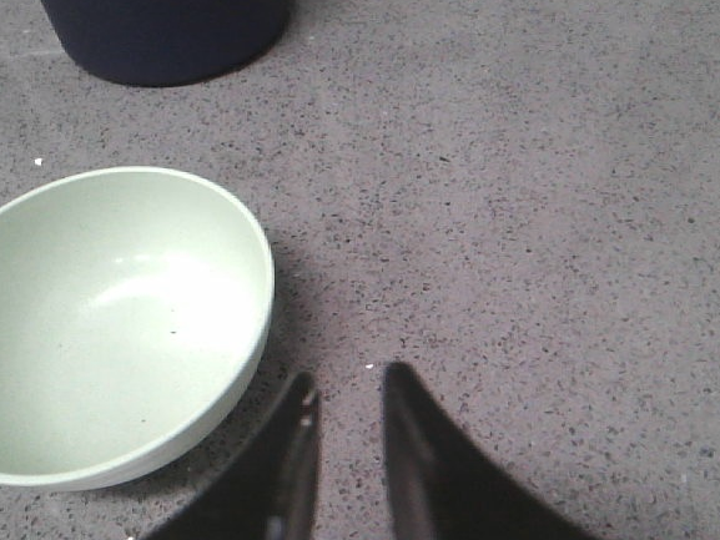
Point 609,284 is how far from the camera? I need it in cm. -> ~28.8 cm
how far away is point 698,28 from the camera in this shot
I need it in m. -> ~0.405 m
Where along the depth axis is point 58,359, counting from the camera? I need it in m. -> ~0.272 m
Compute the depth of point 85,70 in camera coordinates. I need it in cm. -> ~39.5 cm
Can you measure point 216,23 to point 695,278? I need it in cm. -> ~29.3 cm
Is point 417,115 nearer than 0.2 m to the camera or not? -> no
